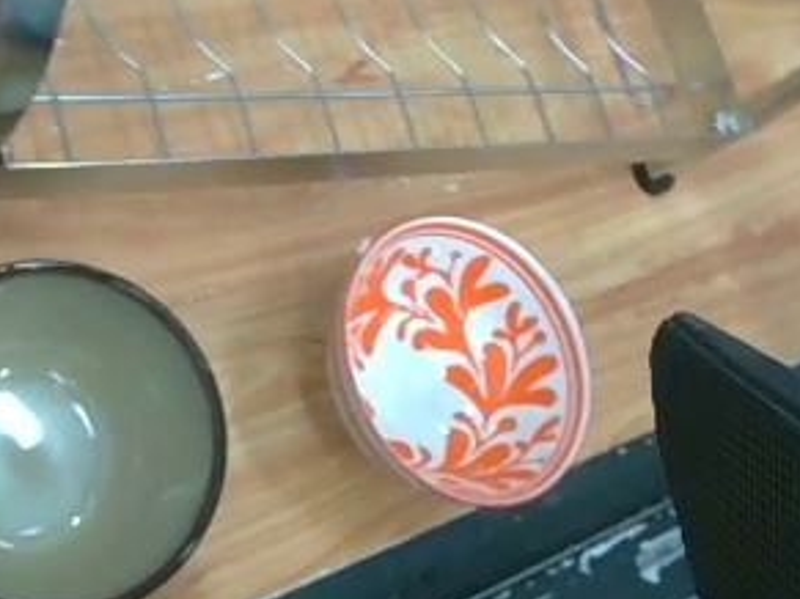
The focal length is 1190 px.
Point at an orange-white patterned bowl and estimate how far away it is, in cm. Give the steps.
Pixel: (460, 342)
Opposite edges: (343, 299), (586, 421)
Apparent size = sqrt((586 - 343)^2 + (421 - 299)^2) = 272 px
True size ≈ 10.7 cm
Depth = focal length * true size / apparent size = 1190 * 10.7 / 272 = 46.8 cm
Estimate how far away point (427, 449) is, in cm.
47.6
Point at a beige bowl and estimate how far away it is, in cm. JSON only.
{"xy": [78, 460], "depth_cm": 41.5}
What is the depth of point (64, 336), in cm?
40.4
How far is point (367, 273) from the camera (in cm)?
45.9
